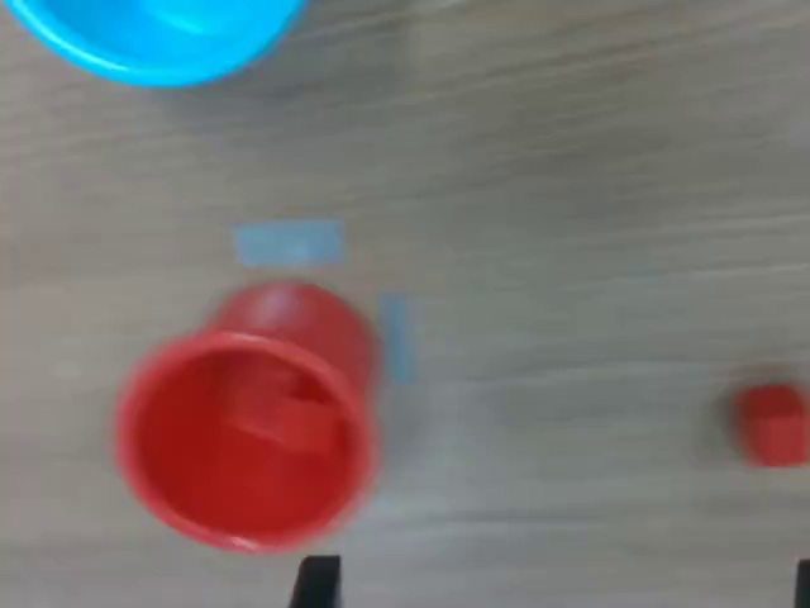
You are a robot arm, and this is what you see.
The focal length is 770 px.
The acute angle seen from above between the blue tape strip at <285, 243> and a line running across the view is 1 degree.
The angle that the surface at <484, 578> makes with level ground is 0 degrees.
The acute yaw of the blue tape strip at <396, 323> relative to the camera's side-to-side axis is 85 degrees.
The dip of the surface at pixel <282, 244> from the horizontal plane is 0 degrees.
